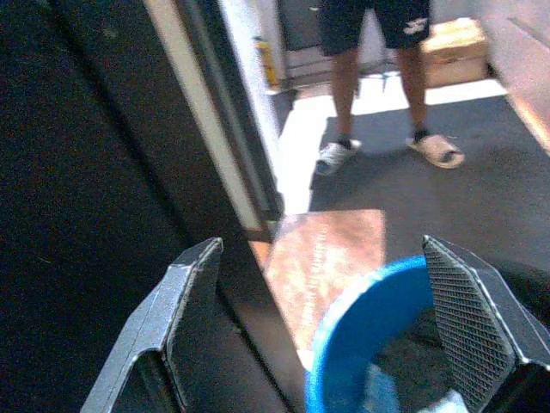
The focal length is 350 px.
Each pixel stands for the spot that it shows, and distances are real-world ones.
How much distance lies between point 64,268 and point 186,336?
0.147 meters

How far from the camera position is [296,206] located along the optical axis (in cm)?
132.2

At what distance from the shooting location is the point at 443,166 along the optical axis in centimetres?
127.5

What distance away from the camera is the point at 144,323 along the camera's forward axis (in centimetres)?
7.3

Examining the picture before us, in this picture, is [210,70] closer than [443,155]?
Yes

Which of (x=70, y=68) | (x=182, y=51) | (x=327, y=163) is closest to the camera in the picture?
(x=70, y=68)

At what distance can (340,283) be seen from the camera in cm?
101.2

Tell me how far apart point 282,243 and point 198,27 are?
68.8 cm

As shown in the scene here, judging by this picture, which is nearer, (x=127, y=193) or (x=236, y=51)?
(x=127, y=193)

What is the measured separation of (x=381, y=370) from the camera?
1.495 feet

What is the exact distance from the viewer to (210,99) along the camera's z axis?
3.046 feet

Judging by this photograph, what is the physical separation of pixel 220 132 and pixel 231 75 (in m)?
0.164

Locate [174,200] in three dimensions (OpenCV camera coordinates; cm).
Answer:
(-8.5, -0.5, 29.3)

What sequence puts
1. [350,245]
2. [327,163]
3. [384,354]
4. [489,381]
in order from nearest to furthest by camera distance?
[489,381]
[384,354]
[350,245]
[327,163]

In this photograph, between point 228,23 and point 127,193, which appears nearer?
point 127,193

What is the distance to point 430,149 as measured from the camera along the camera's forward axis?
4.318 feet

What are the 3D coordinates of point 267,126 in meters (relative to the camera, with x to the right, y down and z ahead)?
(-0.031, -0.271, 1.195)

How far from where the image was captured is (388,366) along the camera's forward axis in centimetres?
45.1

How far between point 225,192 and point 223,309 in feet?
0.419

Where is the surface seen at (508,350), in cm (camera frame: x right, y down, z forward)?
(4.5, 2.8, 6.8)

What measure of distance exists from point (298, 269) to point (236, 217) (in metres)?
0.712

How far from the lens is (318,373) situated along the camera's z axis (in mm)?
341

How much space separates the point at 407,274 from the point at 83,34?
384 millimetres
